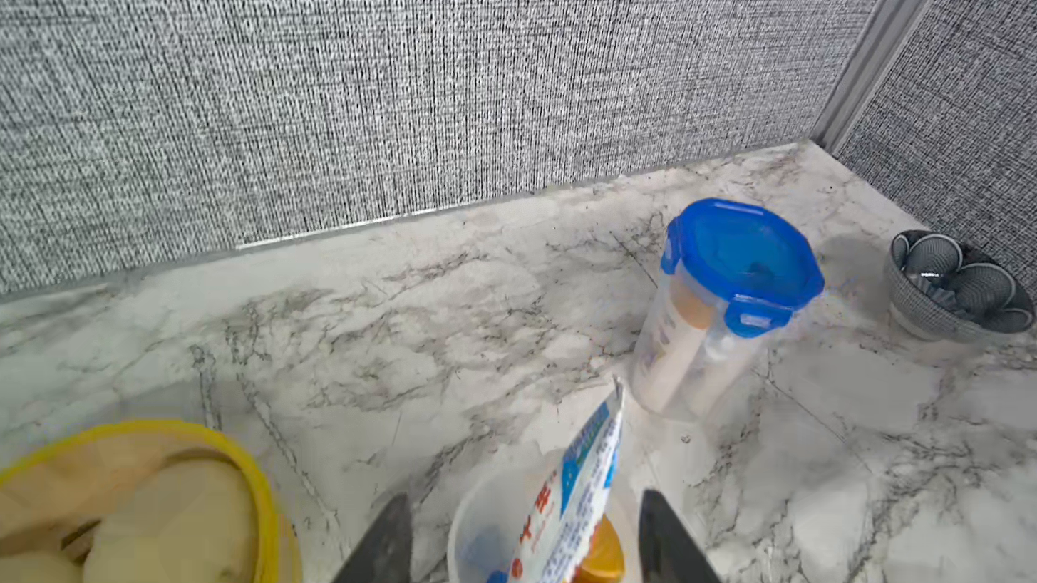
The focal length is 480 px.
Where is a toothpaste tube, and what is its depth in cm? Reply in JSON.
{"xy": [564, 512], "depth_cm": 17.1}
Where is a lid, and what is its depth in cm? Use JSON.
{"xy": [745, 254], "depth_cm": 27.7}
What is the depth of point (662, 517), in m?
0.083
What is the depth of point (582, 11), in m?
0.451
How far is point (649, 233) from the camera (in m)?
0.493
